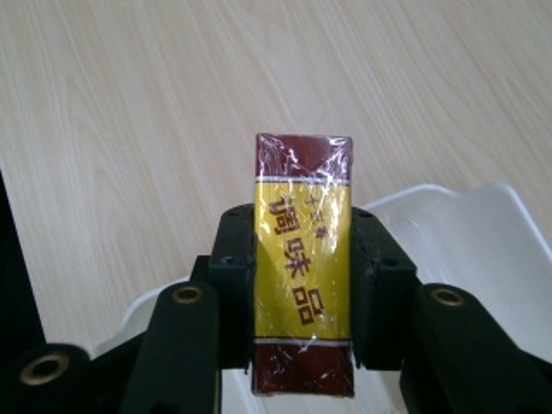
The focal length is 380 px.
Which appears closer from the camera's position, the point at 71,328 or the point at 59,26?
the point at 71,328

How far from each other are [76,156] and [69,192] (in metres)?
0.030

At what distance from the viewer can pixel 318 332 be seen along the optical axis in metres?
0.085

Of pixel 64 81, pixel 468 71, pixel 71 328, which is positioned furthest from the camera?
pixel 468 71

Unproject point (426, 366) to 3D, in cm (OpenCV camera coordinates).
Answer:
(2.4, 2.5, 6.1)

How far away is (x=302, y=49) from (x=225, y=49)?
0.068 m

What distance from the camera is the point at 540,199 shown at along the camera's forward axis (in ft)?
1.022

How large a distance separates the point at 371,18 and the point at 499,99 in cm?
13.2

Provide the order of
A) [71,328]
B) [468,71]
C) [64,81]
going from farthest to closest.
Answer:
1. [468,71]
2. [64,81]
3. [71,328]

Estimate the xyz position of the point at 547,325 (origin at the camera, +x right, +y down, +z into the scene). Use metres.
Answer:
(0.154, 0.067, 0.219)

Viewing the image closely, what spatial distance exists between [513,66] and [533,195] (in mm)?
120

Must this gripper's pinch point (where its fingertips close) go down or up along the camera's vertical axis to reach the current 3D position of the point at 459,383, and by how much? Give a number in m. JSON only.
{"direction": "down", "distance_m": 0.017}

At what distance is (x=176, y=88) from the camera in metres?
0.308

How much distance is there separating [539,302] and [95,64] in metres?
0.360

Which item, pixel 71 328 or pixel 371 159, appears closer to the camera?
pixel 71 328

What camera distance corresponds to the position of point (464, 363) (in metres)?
0.054

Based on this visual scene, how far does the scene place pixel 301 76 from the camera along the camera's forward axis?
1.053 ft

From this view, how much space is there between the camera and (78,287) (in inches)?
10.33

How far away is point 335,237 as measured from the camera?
0.090m

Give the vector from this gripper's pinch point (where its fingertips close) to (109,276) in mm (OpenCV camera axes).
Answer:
(-124, 44, 153)

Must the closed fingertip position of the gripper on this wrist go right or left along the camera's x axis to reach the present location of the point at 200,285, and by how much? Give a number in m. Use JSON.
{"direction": "left", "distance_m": 0.018}

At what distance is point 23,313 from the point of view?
1.061 feet

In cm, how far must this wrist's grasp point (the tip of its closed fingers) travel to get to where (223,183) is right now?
18.5

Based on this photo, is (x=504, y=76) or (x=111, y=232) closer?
(x=111, y=232)

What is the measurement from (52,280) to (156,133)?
0.440 feet

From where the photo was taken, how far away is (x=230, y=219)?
95 mm

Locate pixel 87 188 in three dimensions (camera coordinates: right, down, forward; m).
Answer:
(-0.145, -0.014, 0.281)
